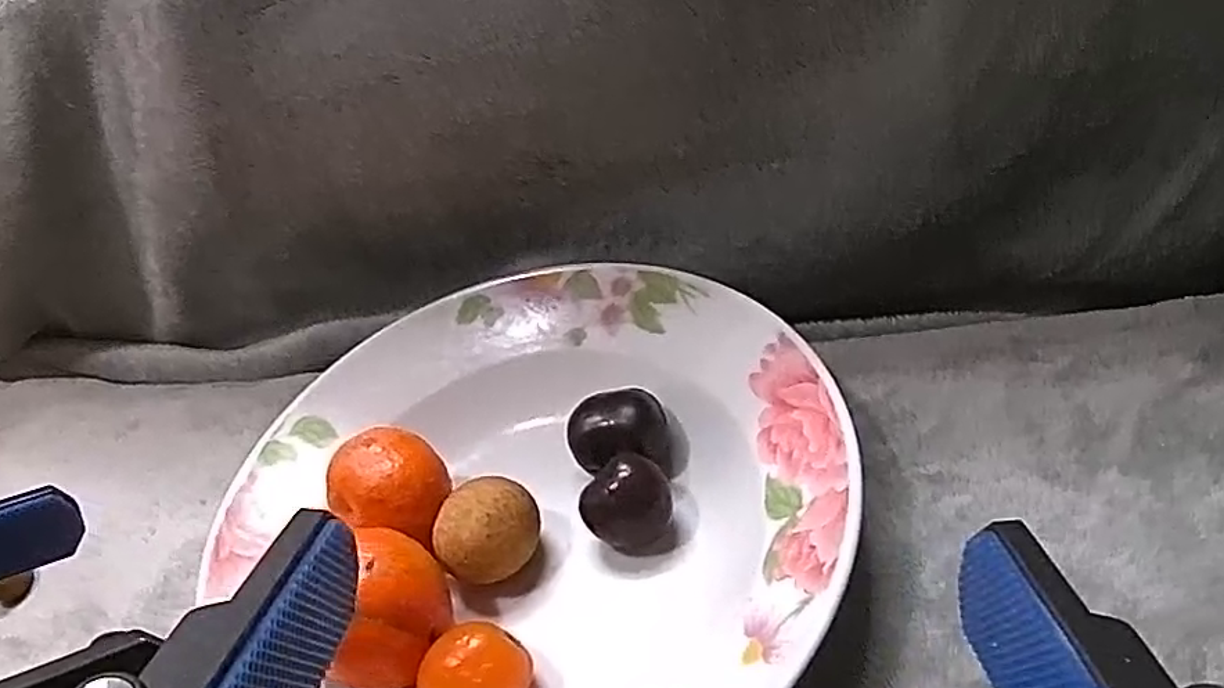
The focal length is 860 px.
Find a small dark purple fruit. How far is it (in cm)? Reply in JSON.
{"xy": [627, 499], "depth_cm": 20.8}
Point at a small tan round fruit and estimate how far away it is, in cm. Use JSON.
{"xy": [489, 523], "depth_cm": 20.4}
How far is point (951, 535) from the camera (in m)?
0.196
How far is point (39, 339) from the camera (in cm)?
36.8
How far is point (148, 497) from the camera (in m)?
0.278
